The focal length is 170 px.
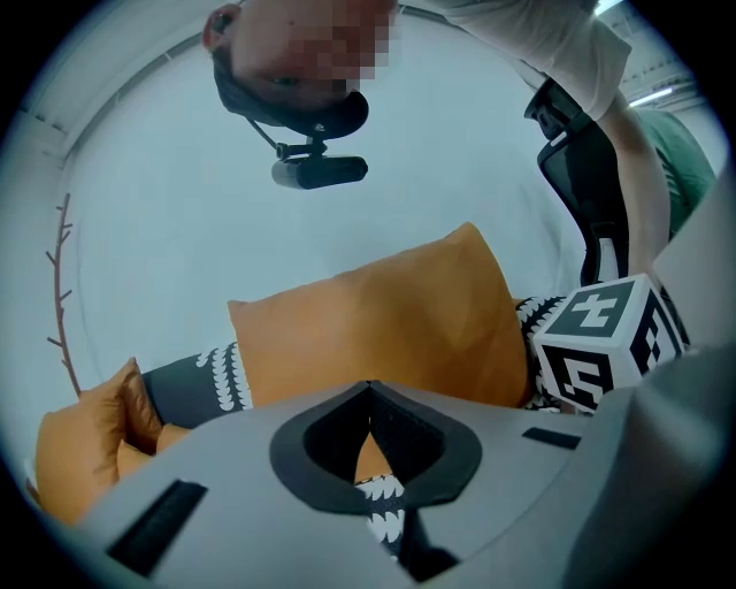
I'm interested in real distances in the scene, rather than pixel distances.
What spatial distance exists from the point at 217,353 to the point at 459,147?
0.99 metres

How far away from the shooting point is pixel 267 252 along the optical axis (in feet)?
1.35

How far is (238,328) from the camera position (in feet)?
0.82

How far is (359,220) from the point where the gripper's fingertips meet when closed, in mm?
415

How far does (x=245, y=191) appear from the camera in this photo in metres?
0.39

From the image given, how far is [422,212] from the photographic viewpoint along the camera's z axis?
0.46m

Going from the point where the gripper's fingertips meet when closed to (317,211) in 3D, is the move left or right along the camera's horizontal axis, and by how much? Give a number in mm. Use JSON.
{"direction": "left", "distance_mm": 142}

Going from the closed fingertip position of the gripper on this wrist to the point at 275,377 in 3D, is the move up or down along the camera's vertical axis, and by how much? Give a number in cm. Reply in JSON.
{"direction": "down", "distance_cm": 6.0}

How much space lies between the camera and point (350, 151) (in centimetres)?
41.9

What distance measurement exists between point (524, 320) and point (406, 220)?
379 mm

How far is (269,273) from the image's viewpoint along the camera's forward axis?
16.31 inches

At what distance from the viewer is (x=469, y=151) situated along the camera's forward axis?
467mm

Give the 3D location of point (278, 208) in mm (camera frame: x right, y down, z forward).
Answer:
(-242, -235, 409)

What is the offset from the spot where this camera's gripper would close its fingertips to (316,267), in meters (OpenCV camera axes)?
(-0.141, -0.125, 0.320)

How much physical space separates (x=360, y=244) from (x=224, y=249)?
0.38 m

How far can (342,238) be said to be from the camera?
0.43m

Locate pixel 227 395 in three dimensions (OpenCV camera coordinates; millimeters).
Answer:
(-352, 248, 324)

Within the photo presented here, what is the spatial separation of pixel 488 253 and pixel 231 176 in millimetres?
702

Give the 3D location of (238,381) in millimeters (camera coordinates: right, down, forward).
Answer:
(-303, 201, 324)

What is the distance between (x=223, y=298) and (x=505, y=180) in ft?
3.40

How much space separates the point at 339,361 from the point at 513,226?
72.7cm

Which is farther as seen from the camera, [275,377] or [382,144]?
[382,144]

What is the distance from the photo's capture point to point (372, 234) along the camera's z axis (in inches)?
17.46

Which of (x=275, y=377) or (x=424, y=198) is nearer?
(x=275, y=377)

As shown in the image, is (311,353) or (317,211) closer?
(311,353)
